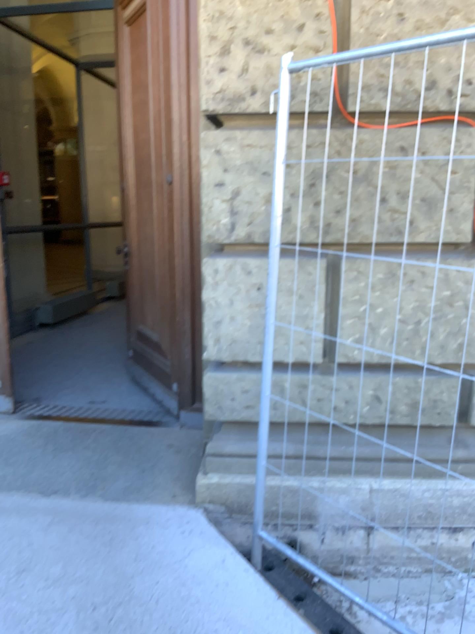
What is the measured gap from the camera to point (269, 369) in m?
2.23

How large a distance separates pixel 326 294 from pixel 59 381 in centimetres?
275

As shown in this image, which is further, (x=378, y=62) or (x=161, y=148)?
(x=161, y=148)

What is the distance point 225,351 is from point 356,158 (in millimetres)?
953

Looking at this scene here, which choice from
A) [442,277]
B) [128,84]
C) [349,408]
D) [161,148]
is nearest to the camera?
[442,277]

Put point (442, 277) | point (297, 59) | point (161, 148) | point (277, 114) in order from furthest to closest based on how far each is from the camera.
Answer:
point (161, 148) > point (442, 277) > point (297, 59) > point (277, 114)

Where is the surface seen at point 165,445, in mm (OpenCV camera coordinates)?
(-403, 724, 2957)

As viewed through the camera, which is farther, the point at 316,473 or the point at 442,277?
the point at 316,473

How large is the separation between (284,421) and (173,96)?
1.84m

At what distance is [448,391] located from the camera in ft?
7.59

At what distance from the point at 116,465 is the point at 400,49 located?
2255 millimetres

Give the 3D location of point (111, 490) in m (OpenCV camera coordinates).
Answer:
(-0.60, 0.83, 2.53)

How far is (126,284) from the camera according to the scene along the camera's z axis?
13.2 feet

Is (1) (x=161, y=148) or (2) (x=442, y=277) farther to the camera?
(1) (x=161, y=148)

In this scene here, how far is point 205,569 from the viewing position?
79.2 inches

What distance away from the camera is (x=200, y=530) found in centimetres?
224

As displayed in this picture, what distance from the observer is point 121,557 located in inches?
82.0

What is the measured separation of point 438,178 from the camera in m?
2.12

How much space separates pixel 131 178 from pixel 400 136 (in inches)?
86.7

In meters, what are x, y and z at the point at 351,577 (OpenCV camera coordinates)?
(0.49, 1.13, 2.30)

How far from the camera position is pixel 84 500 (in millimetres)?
2453

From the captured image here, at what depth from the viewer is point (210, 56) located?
6.82 ft

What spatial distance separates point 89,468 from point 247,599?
1.20 m
